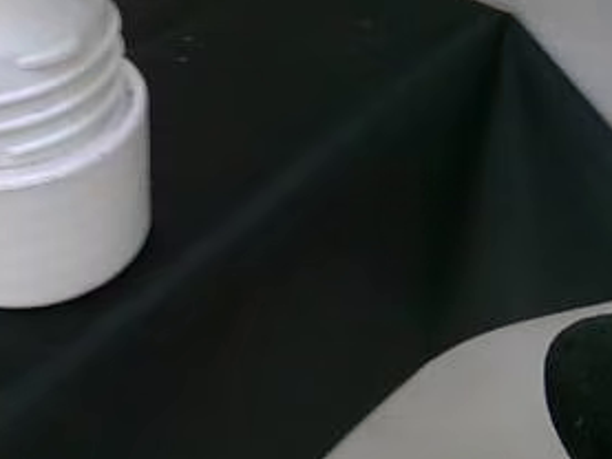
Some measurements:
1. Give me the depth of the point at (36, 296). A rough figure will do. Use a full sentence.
From where the picture was taken, the point at (36, 296) is about 23 cm away.
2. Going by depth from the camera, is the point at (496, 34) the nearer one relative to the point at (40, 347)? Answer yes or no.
no
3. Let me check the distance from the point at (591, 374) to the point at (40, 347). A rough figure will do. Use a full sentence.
distance from the point at (591, 374) to the point at (40, 347) is roughly 17 cm
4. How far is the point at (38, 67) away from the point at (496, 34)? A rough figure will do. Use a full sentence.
The point at (38, 67) and the point at (496, 34) sit about 21 cm from each other.
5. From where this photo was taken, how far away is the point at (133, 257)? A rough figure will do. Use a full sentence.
The point at (133, 257) lies at roughly 25 cm from the camera.
